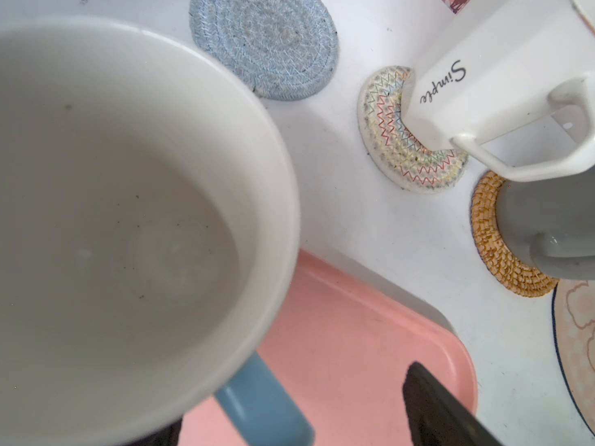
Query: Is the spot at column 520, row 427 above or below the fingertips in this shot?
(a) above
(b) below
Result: (b) below
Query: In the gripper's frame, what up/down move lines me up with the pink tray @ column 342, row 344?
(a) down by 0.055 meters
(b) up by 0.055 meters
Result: (a) down by 0.055 meters
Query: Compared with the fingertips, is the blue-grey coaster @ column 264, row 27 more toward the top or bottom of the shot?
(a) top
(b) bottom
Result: (a) top
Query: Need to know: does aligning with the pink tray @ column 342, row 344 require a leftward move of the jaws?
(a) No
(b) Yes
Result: (a) No
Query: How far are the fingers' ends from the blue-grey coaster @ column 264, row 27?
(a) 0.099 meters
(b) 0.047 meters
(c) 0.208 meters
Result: (c) 0.208 meters
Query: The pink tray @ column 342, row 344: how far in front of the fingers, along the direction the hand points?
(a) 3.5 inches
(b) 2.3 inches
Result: (b) 2.3 inches
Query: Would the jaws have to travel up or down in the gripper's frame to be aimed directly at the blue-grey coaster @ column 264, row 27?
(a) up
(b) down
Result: (a) up
